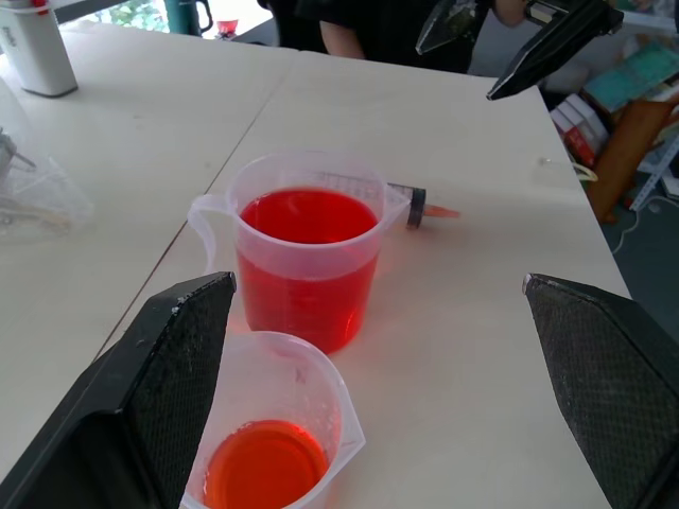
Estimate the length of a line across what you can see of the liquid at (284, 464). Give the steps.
True size ≈ 5.9 cm
Opposite edges: (208, 464), (327, 464)
Size in pixels = 327 − 208 = 119 px
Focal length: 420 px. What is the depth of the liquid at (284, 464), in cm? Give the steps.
Distance = focal length × true size / size in pixels = 420 × 5.9 / 119 = 20.8 cm
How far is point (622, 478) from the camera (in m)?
0.066
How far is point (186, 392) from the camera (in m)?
0.072
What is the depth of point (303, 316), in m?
0.247
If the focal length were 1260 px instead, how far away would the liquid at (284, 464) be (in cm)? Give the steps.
Distance = focal length × true size / size in pixels = 1260 × 5.9 / 119 = 62.5 cm
